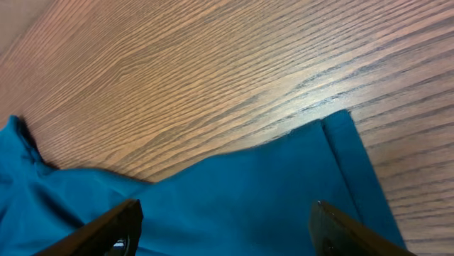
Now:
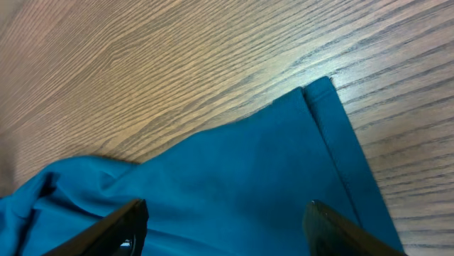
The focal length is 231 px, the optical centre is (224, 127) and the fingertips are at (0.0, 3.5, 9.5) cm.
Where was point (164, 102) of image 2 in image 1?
[170, 118]
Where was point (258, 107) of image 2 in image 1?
[261, 127]
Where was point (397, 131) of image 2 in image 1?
[396, 155]
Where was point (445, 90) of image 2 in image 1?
[441, 118]
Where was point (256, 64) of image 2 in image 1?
[260, 85]
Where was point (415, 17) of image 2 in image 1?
[412, 48]
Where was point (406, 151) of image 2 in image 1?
[405, 174]
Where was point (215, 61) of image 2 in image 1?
[221, 81]
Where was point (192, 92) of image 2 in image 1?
[198, 109]
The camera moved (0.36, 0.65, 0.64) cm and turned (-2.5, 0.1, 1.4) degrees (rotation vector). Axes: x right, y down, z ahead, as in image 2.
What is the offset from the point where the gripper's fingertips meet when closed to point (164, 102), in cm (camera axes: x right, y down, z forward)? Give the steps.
Same point in image 1: (170, 118)
Lens distortion: small
With the camera's turn undone = (170, 118) rotated by (2.5, -0.1, -1.4) degrees = (169, 109)
Parallax in y = 109 - 102 = 7 px, too small to triangulate
Estimated depth ~ 23.2 cm
Right of the camera = (x - centre x) * depth / focal length = (164 - 224) * 23.2 / 231 = -6.0 cm
Down from the camera = (y - centre y) * depth / focal length = (102 - 127) * 23.2 / 231 = -2.5 cm
Offset = (right, down, depth) - fingertips = (-6.0, -2.5, 23.2) - (0.0, 3.5, 9.5) = (-6.0, -6.0, 13.7) cm
Would the fingertips close on that exact spot? no
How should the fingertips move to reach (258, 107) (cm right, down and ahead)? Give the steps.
Same point in image 1: (261, 127)
Lens distortion: small
With the camera's turn undone = (261, 127) rotated by (2.5, -0.1, -1.4) degrees = (260, 116)
Parallax in y = 116 - 107 = 9 px, too small to triangulate
Estimated depth ~ 18.7 cm
Right of the camera = (x - centre x) * depth / focal length = (258 - 224) * 18.7 / 231 = 2.8 cm
Down from the camera = (y - centre y) * depth / focal length = (107 - 127) * 18.7 / 231 = -1.6 cm
Offset = (right, down, depth) - fingertips = (2.8, -1.6, 18.7) - (0.0, 3.5, 9.5) = (2.8, -5.1, 9.2) cm
Would the fingertips close on that exact spot? no
